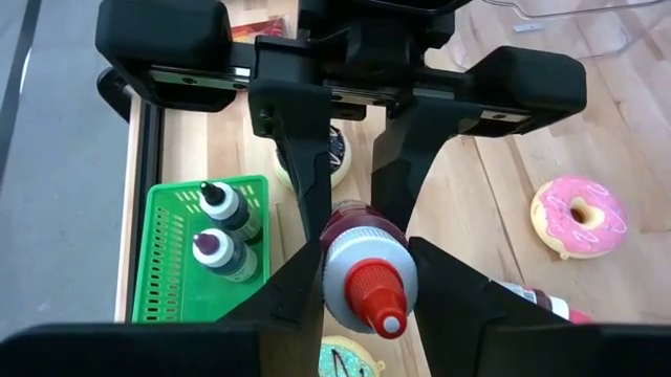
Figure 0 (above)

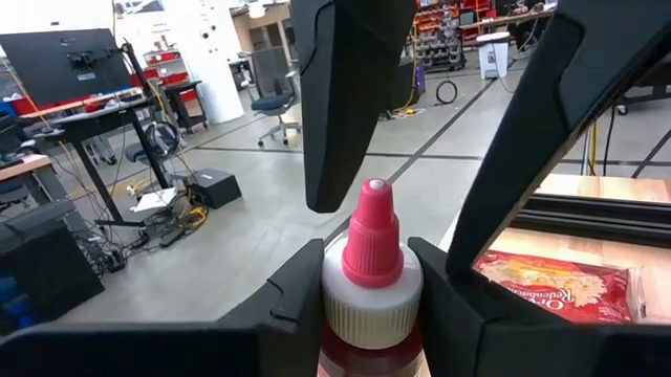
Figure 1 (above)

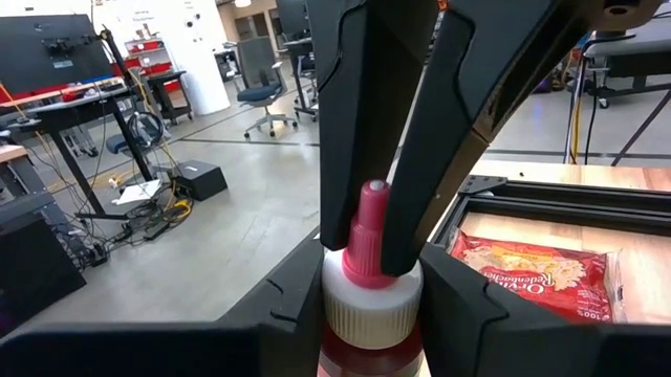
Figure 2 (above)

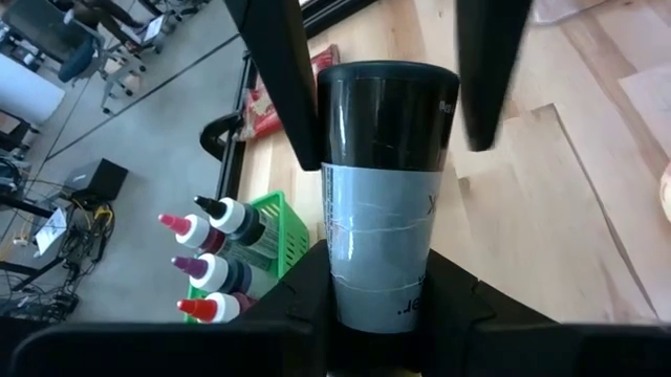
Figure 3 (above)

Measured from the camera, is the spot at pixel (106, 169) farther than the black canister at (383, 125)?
yes
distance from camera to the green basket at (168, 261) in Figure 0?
32.3 cm
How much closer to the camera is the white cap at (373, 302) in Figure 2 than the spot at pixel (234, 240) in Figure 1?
230.1 cm
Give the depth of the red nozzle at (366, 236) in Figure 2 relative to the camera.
7.5 cm
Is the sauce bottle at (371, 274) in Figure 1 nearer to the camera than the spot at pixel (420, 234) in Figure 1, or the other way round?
the sauce bottle at (371, 274) in Figure 1
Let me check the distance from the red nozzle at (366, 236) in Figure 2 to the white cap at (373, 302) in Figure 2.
1.6 cm
